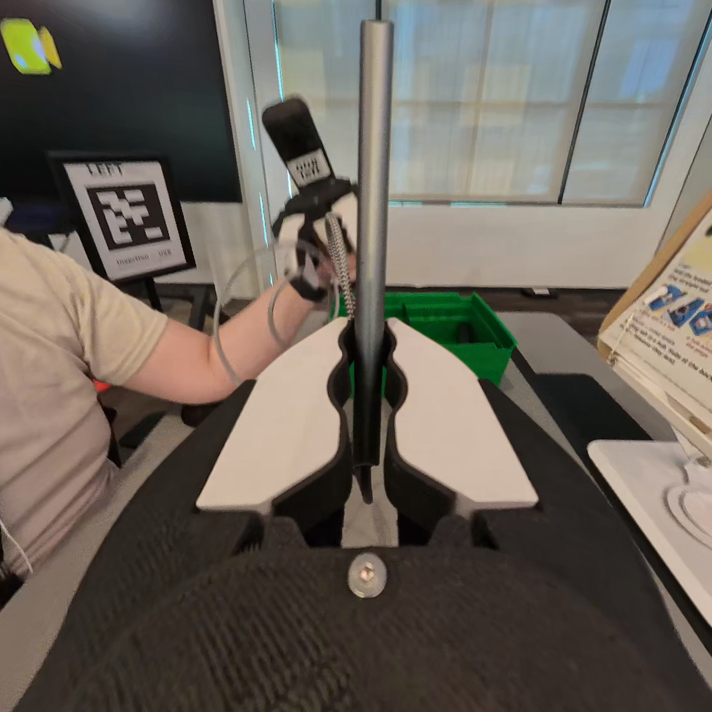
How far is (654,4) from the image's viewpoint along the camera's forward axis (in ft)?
6.73

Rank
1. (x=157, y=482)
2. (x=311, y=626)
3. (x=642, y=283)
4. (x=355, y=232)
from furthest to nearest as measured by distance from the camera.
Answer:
(x=642, y=283) → (x=355, y=232) → (x=157, y=482) → (x=311, y=626)

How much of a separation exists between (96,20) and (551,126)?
278.0cm

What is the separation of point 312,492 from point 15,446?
43.8cm

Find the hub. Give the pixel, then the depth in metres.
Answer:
(375, 209), 0.099 metres

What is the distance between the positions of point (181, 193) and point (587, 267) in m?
3.18

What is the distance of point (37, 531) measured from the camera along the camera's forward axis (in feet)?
1.21

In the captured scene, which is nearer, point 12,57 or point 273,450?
point 273,450

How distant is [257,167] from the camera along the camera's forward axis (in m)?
2.53

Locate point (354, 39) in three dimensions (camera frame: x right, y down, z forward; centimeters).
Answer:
(-0.9, -220.4, 224.2)

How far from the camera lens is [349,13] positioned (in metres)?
2.17

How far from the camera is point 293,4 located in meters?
2.17

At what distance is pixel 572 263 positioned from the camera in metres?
2.87

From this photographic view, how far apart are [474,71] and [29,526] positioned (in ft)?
10.39

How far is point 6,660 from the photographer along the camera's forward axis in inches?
11.04

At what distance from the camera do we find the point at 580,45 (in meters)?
2.18

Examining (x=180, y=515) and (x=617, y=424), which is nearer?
(x=180, y=515)

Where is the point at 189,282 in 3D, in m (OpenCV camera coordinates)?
(-1.473, -0.666, 3.045)
